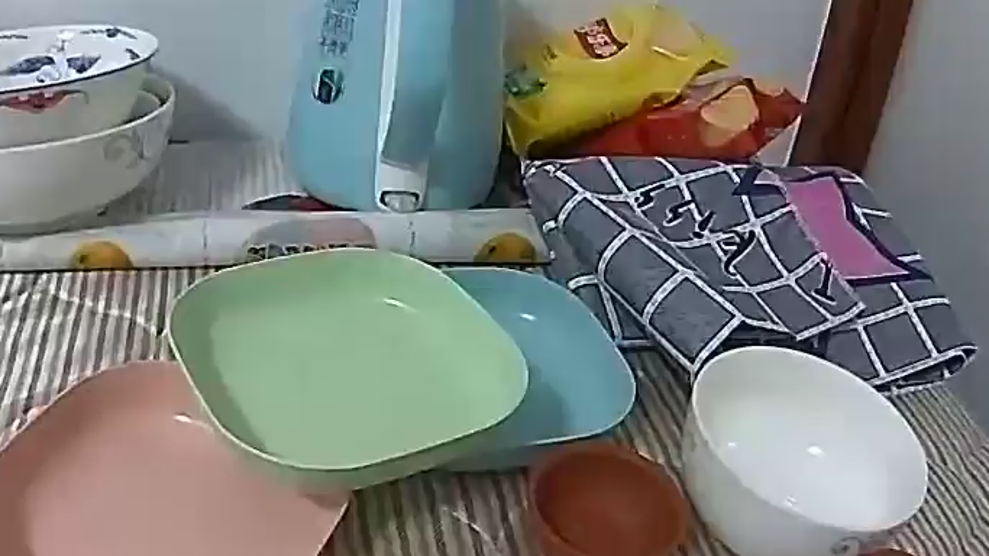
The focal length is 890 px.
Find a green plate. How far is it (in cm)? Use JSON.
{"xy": [345, 365], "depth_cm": 40.8}
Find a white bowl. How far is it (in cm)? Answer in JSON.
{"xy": [802, 464], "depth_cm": 40.2}
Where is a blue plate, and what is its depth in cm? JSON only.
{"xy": [578, 378], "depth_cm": 44.8}
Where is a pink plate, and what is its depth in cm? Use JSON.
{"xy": [119, 510], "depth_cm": 37.0}
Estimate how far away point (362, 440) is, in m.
0.371
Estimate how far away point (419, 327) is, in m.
0.425
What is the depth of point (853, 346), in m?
0.497
